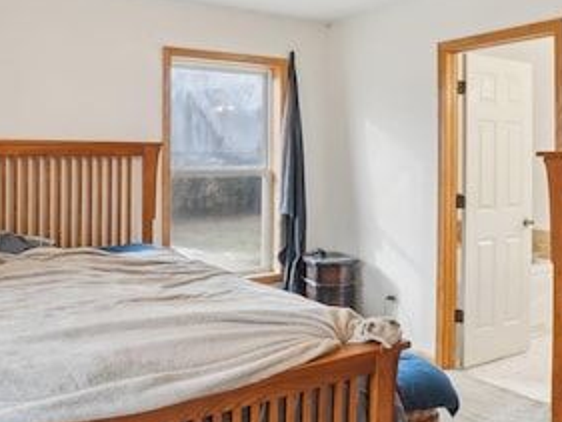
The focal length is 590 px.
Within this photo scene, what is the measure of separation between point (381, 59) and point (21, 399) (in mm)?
3477

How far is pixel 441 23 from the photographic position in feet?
12.4

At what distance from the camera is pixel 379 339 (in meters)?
2.03

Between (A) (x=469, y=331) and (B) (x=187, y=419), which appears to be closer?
(B) (x=187, y=419)

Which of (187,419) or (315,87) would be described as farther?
(315,87)

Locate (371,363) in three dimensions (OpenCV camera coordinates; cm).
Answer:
(29, 49, 202)

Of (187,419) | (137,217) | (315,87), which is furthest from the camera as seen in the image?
(315,87)

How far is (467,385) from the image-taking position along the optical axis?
375 centimetres

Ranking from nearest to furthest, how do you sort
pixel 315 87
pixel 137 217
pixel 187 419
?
1. pixel 187 419
2. pixel 137 217
3. pixel 315 87

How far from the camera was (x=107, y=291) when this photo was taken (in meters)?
2.39

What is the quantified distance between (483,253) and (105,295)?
2662 mm

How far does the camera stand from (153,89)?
12.7 ft

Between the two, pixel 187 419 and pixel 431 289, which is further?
pixel 431 289

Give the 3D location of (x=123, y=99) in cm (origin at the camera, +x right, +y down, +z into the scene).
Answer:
(-104, -74, 374)

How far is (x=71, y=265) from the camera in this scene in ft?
9.41

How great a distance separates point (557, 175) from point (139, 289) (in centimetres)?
188

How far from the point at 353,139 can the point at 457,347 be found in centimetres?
163

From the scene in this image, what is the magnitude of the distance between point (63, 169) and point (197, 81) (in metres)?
1.20

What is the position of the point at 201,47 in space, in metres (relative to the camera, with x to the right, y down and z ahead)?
(-0.57, -1.16, 4.04)

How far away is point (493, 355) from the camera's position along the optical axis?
4.17m

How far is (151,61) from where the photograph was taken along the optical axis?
3841 mm

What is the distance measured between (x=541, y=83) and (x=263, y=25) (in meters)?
2.42

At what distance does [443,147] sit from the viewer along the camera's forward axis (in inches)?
151
